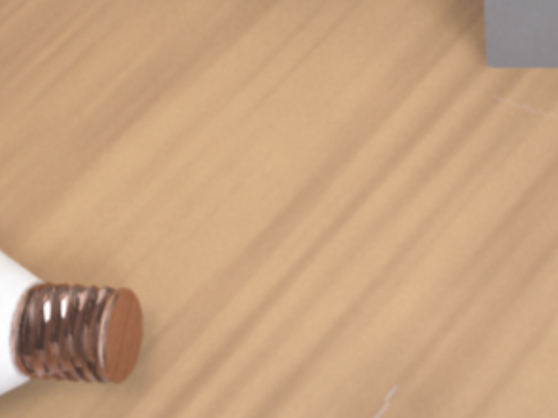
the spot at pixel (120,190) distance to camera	16.8 centimetres
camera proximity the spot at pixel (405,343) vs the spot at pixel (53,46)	the spot at pixel (405,343)
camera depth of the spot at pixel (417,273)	14.9 centimetres
